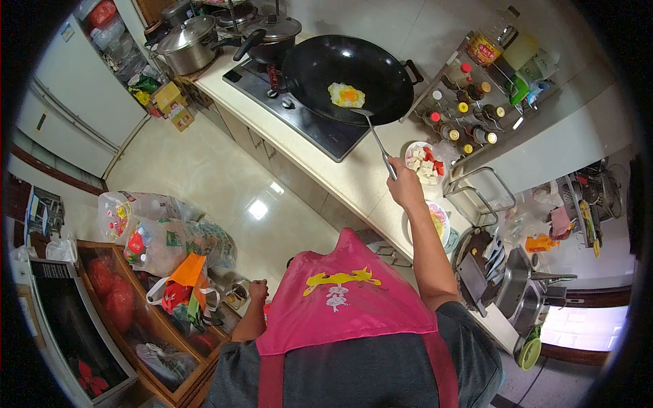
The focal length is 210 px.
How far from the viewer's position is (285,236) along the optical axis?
1491 millimetres

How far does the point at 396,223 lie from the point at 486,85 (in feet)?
1.853

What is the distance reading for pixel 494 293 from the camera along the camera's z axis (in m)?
0.687

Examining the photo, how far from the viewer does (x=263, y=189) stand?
1.560m

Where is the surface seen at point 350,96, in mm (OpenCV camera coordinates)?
(90, -426, 716)

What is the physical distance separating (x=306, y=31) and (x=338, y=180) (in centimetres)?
80.5

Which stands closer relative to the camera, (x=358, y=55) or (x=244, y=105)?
(x=358, y=55)

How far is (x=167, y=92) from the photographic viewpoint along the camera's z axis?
1194 mm

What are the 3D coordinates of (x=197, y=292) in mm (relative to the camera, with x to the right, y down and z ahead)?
(-568, 370, 738)

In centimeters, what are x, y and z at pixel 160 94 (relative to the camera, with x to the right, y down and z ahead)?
(-143.4, -98.5, 117.1)

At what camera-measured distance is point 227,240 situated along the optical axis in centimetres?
131.6

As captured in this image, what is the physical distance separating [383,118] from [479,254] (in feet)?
2.256

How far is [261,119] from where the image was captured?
753mm

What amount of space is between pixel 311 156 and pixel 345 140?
0.469ft

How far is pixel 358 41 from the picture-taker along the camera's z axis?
0.656 metres

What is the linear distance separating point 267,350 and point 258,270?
4.239ft

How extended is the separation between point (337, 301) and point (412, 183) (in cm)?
29.7

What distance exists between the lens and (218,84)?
0.764 metres

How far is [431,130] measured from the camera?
822 millimetres
